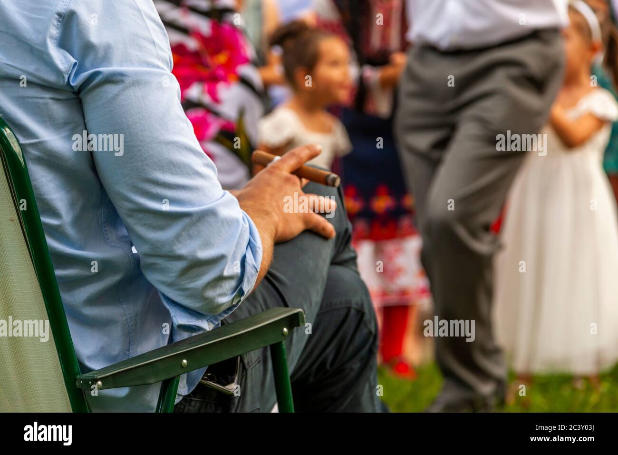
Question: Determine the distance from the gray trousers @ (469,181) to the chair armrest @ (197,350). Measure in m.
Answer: 1.390m

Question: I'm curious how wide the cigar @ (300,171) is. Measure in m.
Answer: 0.016m

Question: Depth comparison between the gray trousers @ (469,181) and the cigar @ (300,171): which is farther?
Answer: the gray trousers

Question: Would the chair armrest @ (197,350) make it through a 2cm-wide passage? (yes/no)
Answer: no

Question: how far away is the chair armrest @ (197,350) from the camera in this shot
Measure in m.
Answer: 1.852m

